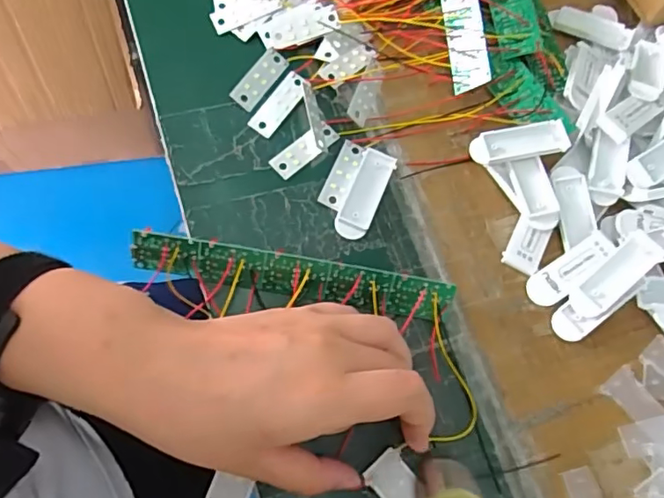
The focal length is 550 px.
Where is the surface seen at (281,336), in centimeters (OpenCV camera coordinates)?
(-2.3, 3.9, 25.1)

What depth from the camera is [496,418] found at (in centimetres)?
30.6

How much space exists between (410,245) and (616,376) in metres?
0.136

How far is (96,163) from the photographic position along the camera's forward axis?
44.18 inches

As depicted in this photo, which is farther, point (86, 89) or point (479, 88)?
point (86, 89)

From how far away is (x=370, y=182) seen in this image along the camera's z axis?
0.336m

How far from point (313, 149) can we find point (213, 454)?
7.21 inches

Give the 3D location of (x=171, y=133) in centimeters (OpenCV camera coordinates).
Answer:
(-9.8, -7.0, 33.4)

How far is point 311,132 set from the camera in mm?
342

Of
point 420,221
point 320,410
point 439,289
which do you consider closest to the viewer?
point 320,410

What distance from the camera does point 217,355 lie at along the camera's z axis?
24.2 cm

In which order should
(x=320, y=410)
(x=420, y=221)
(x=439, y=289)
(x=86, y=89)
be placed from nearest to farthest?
1. (x=320, y=410)
2. (x=439, y=289)
3. (x=420, y=221)
4. (x=86, y=89)

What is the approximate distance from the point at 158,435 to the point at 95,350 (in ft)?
0.145

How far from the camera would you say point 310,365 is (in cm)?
24.0

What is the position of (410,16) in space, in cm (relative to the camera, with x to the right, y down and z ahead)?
(5.1, -15.3, 35.7)

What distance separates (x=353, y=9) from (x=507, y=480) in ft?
0.974

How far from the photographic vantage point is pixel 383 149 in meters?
0.344

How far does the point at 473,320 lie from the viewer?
320 mm

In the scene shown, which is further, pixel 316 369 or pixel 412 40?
pixel 412 40

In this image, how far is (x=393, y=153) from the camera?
0.344 metres

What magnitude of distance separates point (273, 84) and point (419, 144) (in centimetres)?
10.1

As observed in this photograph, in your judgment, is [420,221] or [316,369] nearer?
[316,369]

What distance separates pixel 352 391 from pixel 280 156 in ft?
0.518
